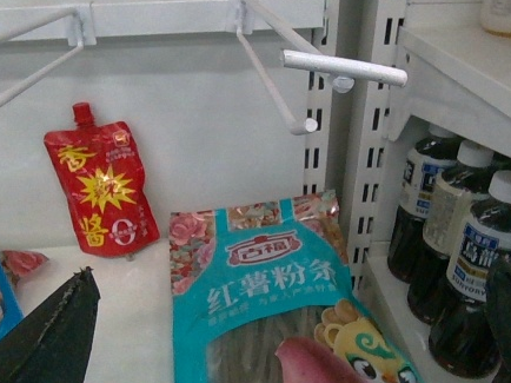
Check which is nearer my gripper tips — the teal sweet-potato pouch seen at (284, 361) or the dark cola bottle seen at (498, 229). It would be the teal sweet-potato pouch.
